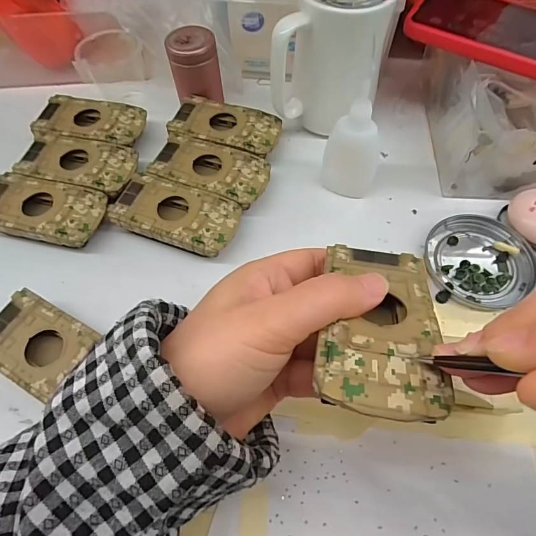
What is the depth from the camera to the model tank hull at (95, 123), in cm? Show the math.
Edge pixels: (37, 117), (145, 125)
Actual span across the line of sight ~ 10.2 cm
Apparent span = sqrt((145 - 37)**2 + (125 - 117)**2) = 108 px
Focal length ~ 390 px
Depth = focal length * actual span / apparent span = 390 * 10.2 / 108 = 36.8 cm
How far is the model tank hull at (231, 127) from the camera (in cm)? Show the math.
Edge pixels: (176, 114), (279, 138)
Actual span across the line of sight ~ 9.7 cm
Apparent span = sqrt((279 - 176)**2 + (138 - 114)**2) = 106 px
Depth = focal length * actual span / apparent span = 390 * 9.7 / 106 = 35.7 cm
